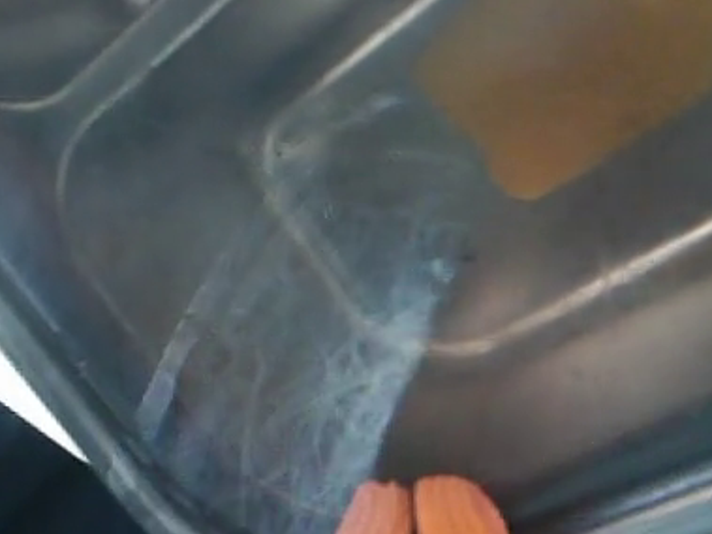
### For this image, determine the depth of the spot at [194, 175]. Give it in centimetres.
19.7

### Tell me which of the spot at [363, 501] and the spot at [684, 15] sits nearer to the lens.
spot at [363, 501]

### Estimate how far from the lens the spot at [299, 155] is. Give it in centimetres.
19.0

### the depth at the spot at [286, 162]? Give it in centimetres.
19.1

